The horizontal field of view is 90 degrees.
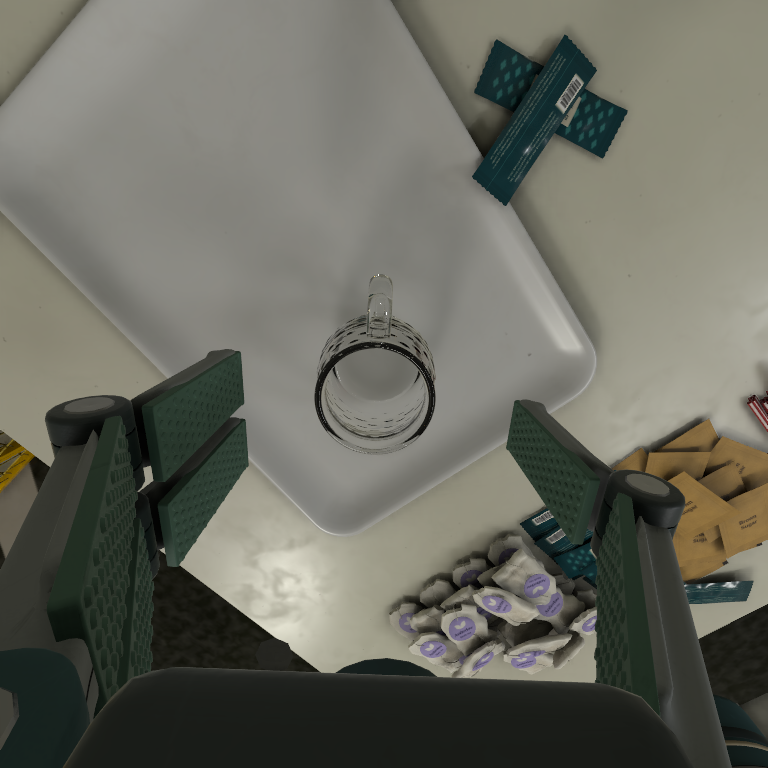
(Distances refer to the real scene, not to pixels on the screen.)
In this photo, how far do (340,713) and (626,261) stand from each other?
32.5cm

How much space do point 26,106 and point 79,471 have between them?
0.283 meters

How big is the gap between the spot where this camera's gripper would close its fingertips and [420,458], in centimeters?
15.5

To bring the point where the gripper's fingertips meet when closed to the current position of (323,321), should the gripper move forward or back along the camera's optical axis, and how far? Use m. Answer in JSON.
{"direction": "forward", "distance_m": 0.109}

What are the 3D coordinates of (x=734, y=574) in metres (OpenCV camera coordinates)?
(0.339, 0.184, 0.368)

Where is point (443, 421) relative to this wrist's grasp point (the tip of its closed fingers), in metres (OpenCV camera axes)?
(0.051, 0.010, 0.136)

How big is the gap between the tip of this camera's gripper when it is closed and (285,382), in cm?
14.7

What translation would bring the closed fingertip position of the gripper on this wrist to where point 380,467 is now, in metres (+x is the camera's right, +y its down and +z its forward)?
(0.000, 0.051, 0.150)

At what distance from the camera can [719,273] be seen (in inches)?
10.85

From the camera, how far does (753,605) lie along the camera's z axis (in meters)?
0.382

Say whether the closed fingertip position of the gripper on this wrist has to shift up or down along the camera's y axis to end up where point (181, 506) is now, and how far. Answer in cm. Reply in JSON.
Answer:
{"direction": "down", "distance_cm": 2.1}

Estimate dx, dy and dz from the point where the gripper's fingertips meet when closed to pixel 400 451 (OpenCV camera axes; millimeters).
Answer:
(17, 36, 145)

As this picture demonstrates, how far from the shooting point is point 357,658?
405 mm

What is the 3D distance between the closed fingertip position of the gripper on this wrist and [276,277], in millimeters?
157

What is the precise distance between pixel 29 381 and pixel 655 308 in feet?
1.594

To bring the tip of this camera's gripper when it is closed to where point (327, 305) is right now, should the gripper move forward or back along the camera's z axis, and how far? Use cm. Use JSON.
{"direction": "forward", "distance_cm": 10.5}

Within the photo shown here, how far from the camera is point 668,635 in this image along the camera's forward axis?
0.250 ft

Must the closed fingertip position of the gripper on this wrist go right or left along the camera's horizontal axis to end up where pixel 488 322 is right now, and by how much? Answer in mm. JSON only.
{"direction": "right", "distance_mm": 81}

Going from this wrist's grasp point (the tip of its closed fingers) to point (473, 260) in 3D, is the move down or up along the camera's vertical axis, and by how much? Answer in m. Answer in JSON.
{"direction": "up", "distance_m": 0.108}

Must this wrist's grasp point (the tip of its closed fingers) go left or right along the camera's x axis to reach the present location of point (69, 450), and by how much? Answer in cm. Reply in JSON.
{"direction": "left", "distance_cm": 7.8}
